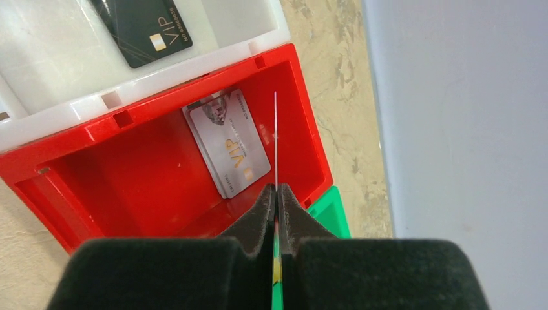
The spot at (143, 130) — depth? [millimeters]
approx. 210 millimeters
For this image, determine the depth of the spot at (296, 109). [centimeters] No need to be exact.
approx. 21 centimeters
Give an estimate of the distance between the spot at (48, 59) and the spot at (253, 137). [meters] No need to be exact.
approx. 0.16 meters
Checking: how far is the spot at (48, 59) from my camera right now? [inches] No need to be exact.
approx. 7 inches
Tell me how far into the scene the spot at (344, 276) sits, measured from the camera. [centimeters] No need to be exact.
approx. 3 centimeters
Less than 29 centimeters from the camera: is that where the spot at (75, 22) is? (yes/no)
yes
